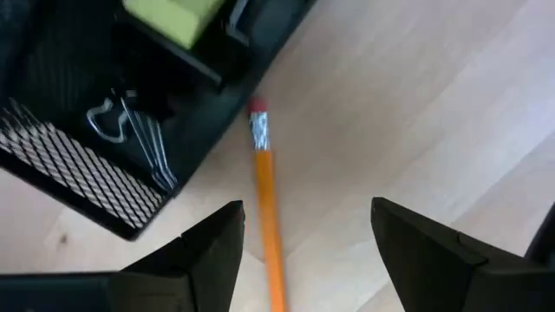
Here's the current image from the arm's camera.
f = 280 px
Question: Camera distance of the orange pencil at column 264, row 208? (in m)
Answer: 0.120 meters

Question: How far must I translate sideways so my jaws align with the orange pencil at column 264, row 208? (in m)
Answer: 0.017 meters to the left

